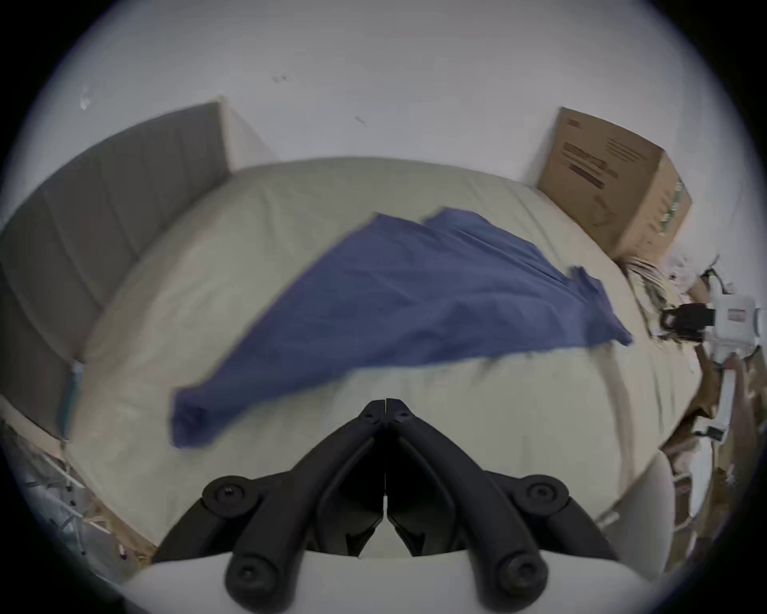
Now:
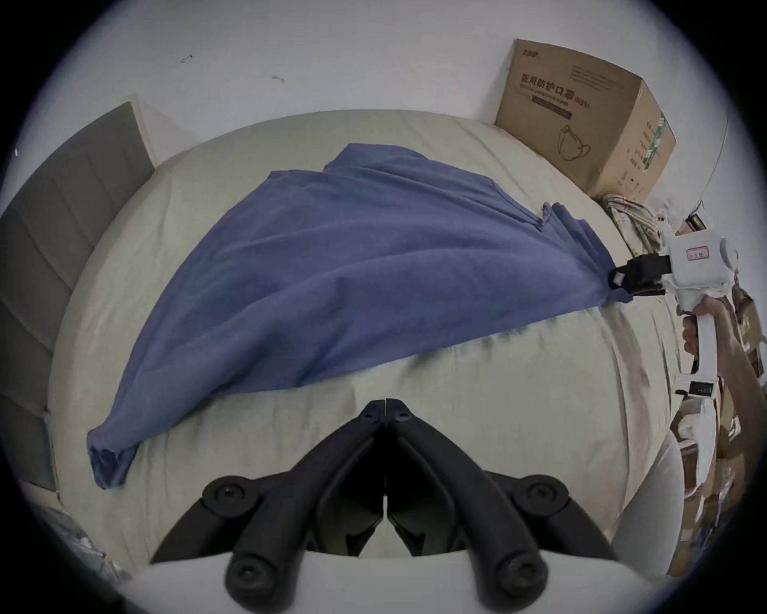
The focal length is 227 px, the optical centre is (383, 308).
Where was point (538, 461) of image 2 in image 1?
[562, 431]
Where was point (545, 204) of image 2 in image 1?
[573, 267]
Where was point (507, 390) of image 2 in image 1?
[543, 384]
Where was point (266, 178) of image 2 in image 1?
[373, 217]
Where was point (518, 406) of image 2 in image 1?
[549, 395]
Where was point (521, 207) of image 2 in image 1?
[554, 269]
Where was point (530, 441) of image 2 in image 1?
[556, 418]
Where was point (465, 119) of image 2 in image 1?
[512, 181]
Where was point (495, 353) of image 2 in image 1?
[536, 362]
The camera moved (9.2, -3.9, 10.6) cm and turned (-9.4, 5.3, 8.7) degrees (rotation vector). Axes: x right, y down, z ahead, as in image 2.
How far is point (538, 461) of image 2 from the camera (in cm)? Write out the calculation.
In image 1: (562, 431)
Lens distortion: too large to triangulate
Estimated depth: about 12.5 cm
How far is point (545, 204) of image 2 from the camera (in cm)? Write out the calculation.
In image 1: (573, 267)
Lens distortion: too large to triangulate
Estimated depth: about 32.9 cm
